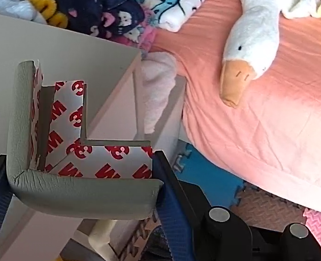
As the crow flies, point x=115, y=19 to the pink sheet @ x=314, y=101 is 54.8 centimeters.
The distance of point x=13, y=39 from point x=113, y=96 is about 18.8 centimeters.
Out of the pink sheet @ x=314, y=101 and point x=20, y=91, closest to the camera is point x=20, y=91.
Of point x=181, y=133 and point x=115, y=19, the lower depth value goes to point x=115, y=19.
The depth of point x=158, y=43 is 74.6 centimeters.
